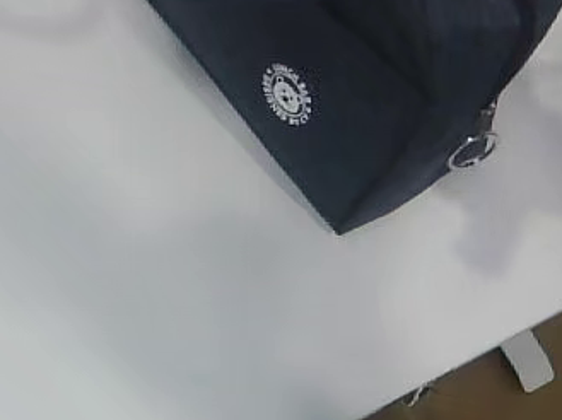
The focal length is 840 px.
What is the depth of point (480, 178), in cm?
53.3
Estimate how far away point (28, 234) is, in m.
0.457
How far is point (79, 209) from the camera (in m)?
0.468
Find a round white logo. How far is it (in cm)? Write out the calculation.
Location: (286, 93)
Endpoints: (277, 64), (297, 125)
Span in the image = √((297 - 277)² + (125 - 64)²) = 64 px
True span ≈ 3.4 cm
Distance from the camera = focal length × true span / span in the image = 840 × 3.4 / 64 = 44.6 cm
